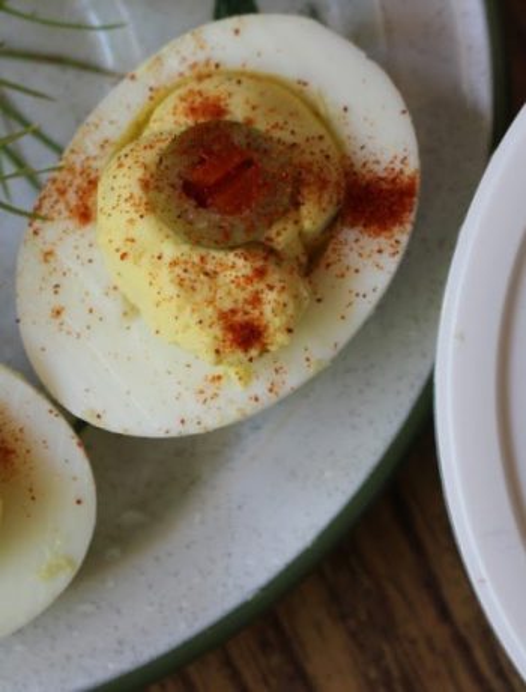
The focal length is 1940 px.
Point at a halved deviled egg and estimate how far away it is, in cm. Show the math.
Pixel: (217, 229)
Opposite edges: (66, 406), (364, 54)
Apparent span = √((364 - 66)² + (406 - 54)²) = 461 px
Actual span ≈ 5.6 cm
Distance from the camera = focal length · actual span / apparent span = 1940 · 5.6 / 461 = 23.6 cm
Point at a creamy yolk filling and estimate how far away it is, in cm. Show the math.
Pixel: (221, 214)
Opposite edges: (194, 352), (248, 75)
Apparent span = √((248 - 194)² + (352 - 75)²) = 282 px
Actual span ≈ 3.3 cm
Distance from the camera = focal length · actual span / apparent span = 1940 · 3.3 / 282 = 22.7 cm
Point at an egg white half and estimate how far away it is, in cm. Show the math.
Pixel: (114, 334)
Opposite edges: (78, 415), (355, 48)
Apparent span = √((355 - 78)² + (415 - 48)²) = 460 px
Actual span ≈ 5.6 cm
Distance from the camera = focal length · actual span / apparent span = 1940 · 5.6 / 460 = 23.6 cm
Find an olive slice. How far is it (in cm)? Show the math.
Pixel: (224, 184)
Opposite edges: (151, 193), (296, 173)
Apparent span = √((296 - 151)² + (193 - 173)²) = 146 px
Actual span ≈ 1.7 cm
Distance from the camera = focal length · actual span / apparent span = 1940 · 1.7 / 146 = 22.6 cm
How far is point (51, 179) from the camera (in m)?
0.242
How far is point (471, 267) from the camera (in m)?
0.219
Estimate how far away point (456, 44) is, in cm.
24.5
